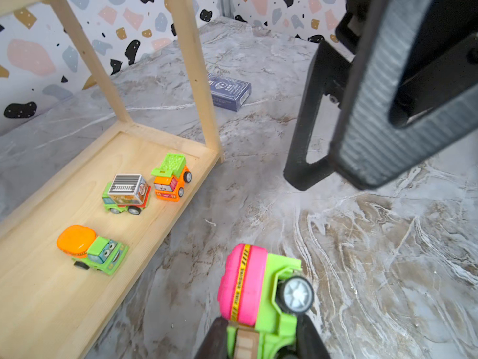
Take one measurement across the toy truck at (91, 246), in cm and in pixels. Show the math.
True size ≈ 3.7 cm
Opposite edges: (81, 268), (97, 234)
Size in pixels = sqrt((97 - 81)^2 + (268 - 234)^2) = 38 px
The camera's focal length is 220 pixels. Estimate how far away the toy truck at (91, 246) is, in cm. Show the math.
Distance = focal length * true size / size in pixels = 220 * 3.7 / 38 = 21.4 cm
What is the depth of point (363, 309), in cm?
22.2
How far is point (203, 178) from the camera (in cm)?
29.1
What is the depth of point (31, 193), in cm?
30.2
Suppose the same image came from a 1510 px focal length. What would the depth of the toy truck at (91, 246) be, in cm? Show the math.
Distance = focal length * true size / size in pixels = 1510 * 3.7 / 38 = 147.0 cm
